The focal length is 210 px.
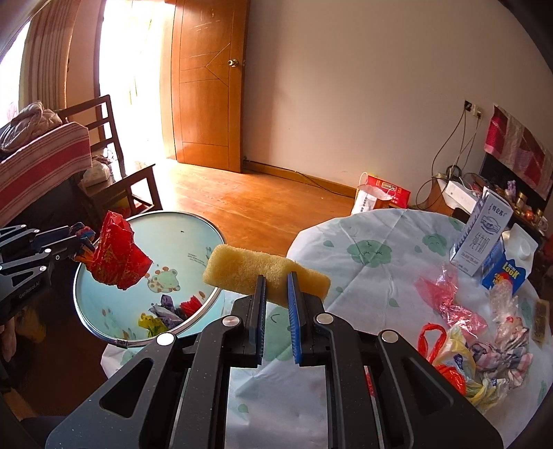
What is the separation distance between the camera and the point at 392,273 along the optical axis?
222mm

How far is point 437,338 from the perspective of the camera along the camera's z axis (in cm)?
15.2

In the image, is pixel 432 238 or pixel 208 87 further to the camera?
pixel 208 87

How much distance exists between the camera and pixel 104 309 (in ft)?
0.730

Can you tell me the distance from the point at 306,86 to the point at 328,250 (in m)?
1.502

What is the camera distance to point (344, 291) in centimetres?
19.9

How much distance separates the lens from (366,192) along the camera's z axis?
119.0cm

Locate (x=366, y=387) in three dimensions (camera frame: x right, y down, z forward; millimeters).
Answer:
(25, 44, 42)

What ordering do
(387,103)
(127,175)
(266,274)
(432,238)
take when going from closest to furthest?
1. (266,274)
2. (432,238)
3. (127,175)
4. (387,103)

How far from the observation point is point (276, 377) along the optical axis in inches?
5.05

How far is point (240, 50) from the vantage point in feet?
3.857

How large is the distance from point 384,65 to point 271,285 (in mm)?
1599

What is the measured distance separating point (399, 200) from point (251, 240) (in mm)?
984

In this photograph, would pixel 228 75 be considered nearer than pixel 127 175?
No

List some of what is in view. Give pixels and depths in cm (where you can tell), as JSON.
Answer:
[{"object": "wrapper", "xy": [117, 257], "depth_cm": 14.4}, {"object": "milk carton", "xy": [481, 235]}, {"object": "blue carton", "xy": [507, 266]}, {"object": "yellow sponge", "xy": [241, 269], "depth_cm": 12.4}, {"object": "round table", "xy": [373, 256], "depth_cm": 24.2}]

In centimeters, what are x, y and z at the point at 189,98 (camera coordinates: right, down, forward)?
(-75.0, -114.7, 155.3)

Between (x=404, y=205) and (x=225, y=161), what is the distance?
1485 mm

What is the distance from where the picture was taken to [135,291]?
32.2 centimetres
